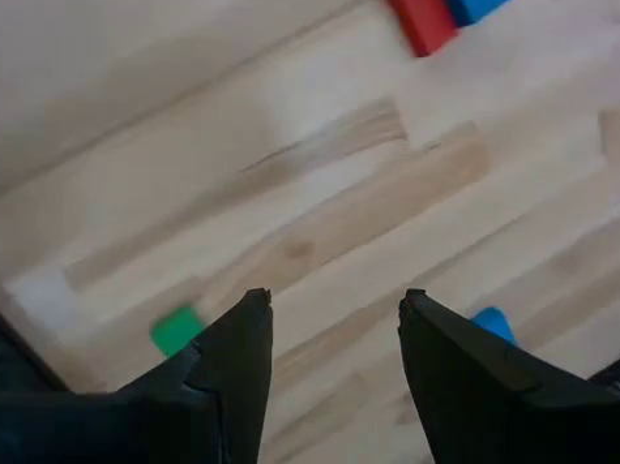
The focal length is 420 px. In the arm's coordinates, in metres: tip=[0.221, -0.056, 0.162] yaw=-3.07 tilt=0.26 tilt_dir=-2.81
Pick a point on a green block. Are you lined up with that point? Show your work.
Green block: at (178, 327)
Going straight down, the gripper lands at: (249, 190)
Error right in the image ≈ -0.051 m
Error up in the image ≈ -0.088 m
Image right, in the arm's axes = (cos(yaw), sin(yaw)) = (cos(-3.07), sin(-3.07)) = (-0.997, -0.072)
Image up, in the arm's axes = (-sin(yaw), cos(yaw)) = (0.072, -0.997)
Move = error right * image right + error up * image up = -0.051 * (-0.997, -0.072) + (-0.088) * (0.072, -0.997) = (0.045, 0.091) m
New position = tip + move = (0.221, -0.056) + (0.045, 0.091) = (0.266, 0.035) m
Length of the move = sqrt(0.045^2 + 0.091^2) = 0.102 m
Lined up (within 0.02 m)? 0.102 >= 0.02, so no
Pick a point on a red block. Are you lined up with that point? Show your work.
Red block: at (430, 16)
Going straight down, the gripper lands at: (249, 190)
Error right in the image ≈ 0.107 m
Error up in the image ≈ 0.103 m
Image right, in the arm's axes = (cos(yaw), sin(yaw)) = (cos(-3.07), sin(-3.07)) = (-0.997, -0.072)
Image up, in the arm's axes = (-sin(yaw), cos(yaw)) = (0.072, -0.997)
Move = error right * image right + error up * image up = 0.107 * (-0.997, -0.072) + 0.103 * (0.072, -0.997) = (-0.099, -0.110) m
New position = tip + move = (0.221, -0.056) + (-0.099, -0.110) = (0.122, -0.166) m
Length of the move = sqrt((-0.099)^2 + (-0.110)^2) = 0.148 m
Lined up (within 0.02 m)? 0.148 >= 0.02, so no
